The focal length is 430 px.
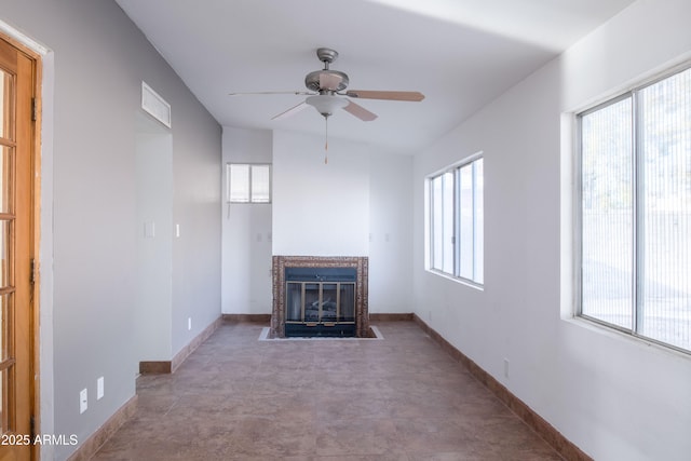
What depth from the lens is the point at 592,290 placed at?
99.3 inches

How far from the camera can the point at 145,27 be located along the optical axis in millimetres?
3049

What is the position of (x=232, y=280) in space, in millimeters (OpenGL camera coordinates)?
(-1594, -702, -6137)

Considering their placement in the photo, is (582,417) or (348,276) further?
(348,276)

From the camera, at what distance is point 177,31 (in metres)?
3.02

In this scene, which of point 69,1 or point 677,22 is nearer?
point 677,22

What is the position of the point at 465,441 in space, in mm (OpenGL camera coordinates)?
(755, -1321, -2727)

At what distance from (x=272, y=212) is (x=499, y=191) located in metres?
3.29

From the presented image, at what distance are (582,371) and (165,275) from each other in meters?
3.30

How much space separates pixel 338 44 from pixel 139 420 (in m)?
2.87

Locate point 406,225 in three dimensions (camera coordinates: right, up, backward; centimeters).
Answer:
(91, 8, -647)

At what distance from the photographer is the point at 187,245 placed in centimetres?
439

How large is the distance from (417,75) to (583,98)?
1213mm

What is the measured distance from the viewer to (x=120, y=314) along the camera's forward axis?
2854mm

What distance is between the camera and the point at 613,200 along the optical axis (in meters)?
2.33

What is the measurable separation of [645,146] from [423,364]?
2879 millimetres

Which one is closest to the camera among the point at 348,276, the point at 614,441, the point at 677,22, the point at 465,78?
the point at 677,22

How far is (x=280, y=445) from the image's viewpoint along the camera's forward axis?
2.65 meters

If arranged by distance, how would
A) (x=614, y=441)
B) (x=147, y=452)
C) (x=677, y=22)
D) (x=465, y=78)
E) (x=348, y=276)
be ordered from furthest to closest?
1. (x=348, y=276)
2. (x=465, y=78)
3. (x=147, y=452)
4. (x=614, y=441)
5. (x=677, y=22)

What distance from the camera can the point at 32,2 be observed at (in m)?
1.95

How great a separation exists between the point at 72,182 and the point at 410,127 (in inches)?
133

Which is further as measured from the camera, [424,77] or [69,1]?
[424,77]

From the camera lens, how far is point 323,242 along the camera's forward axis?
5824mm
